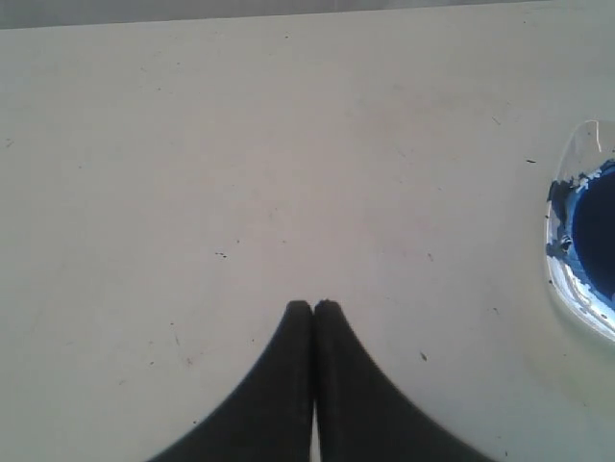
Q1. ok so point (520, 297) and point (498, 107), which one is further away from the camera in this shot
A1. That's point (498, 107).

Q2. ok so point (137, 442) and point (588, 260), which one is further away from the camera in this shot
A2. That's point (588, 260).

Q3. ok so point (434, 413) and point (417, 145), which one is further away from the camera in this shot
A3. That's point (417, 145).

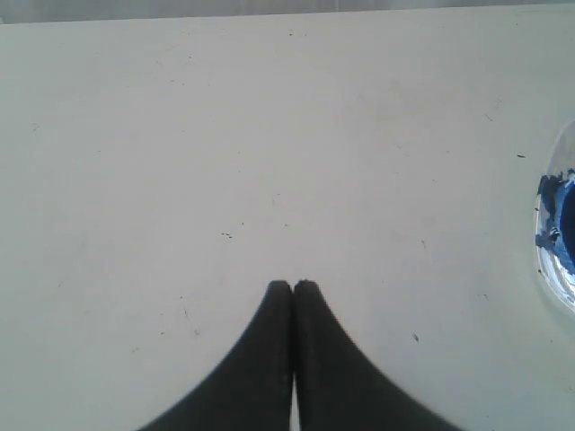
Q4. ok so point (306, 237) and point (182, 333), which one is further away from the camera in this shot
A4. That's point (306, 237).

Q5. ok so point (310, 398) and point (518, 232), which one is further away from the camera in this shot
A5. That's point (518, 232).

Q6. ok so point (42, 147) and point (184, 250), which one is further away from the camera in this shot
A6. That's point (42, 147).

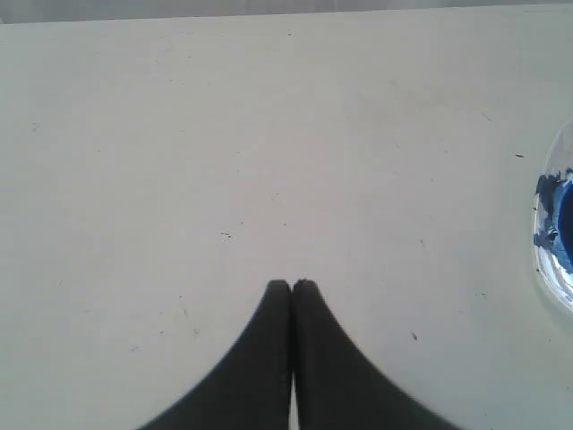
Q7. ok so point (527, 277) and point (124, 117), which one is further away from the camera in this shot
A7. That's point (124, 117).

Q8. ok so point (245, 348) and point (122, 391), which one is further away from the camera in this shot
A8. That's point (122, 391).

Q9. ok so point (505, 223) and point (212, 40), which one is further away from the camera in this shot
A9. That's point (212, 40).

